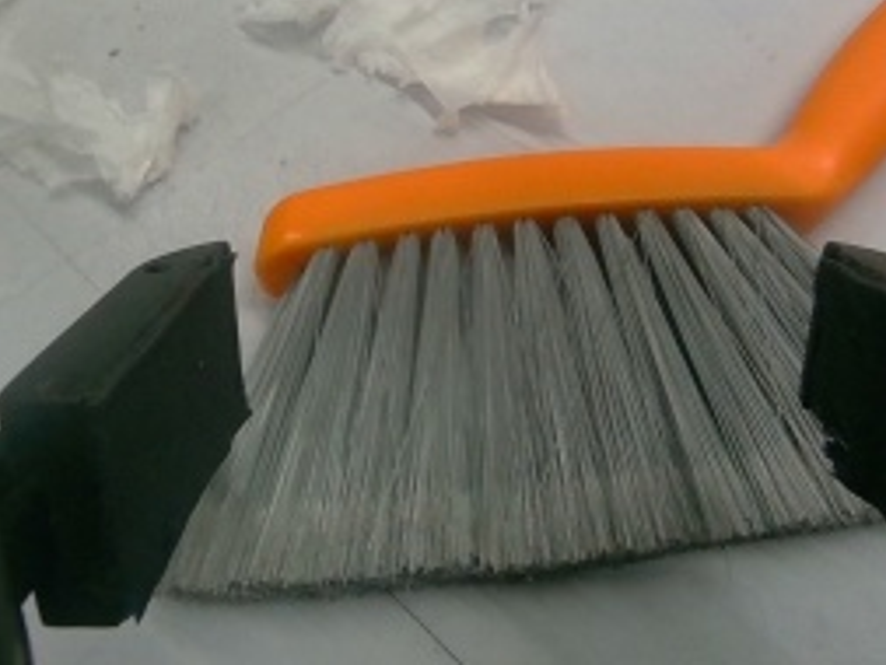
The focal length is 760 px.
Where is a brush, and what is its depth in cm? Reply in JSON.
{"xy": [523, 372], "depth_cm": 13.2}
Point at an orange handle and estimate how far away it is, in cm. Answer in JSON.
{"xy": [884, 75], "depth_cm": 17.6}
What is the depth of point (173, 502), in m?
0.08
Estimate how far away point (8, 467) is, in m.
0.07
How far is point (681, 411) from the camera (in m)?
0.13
